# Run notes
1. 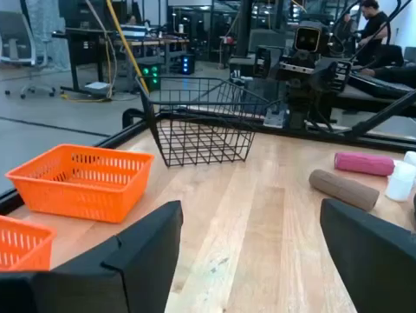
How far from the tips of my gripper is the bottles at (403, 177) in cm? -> 44.6 cm
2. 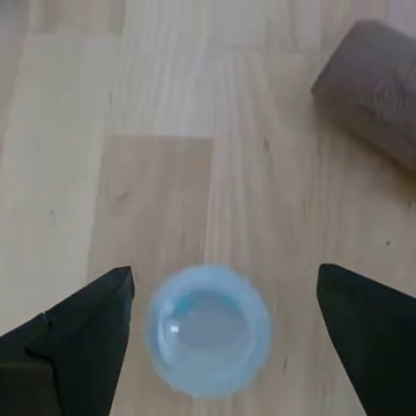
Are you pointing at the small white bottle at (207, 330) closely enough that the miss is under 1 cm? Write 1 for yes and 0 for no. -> 0
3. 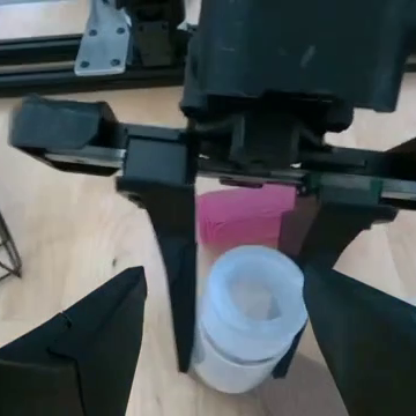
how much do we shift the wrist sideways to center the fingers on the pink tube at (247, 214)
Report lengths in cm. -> right by 2.6 cm
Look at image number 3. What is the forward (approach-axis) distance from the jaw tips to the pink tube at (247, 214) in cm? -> 13.6 cm
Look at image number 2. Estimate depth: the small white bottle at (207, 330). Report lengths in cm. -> 12.7 cm
